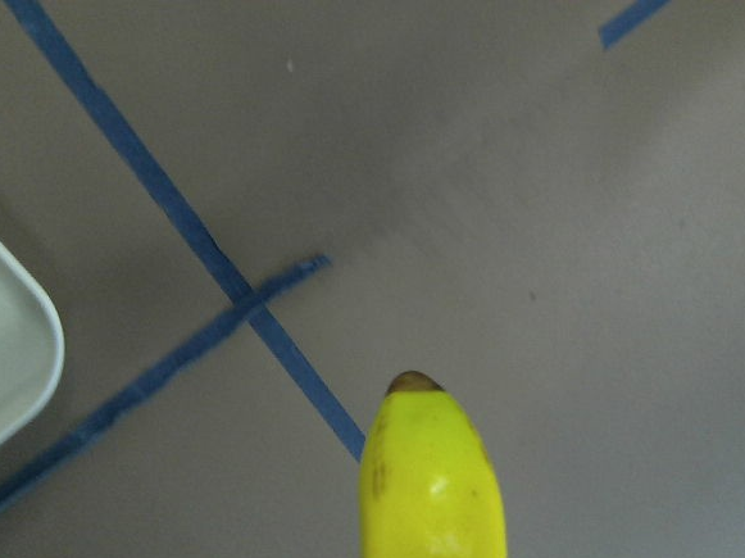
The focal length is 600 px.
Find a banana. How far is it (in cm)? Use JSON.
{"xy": [434, 544], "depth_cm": 10.9}
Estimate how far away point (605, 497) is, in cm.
34.5
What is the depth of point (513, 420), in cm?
31.4
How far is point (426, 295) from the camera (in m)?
0.284
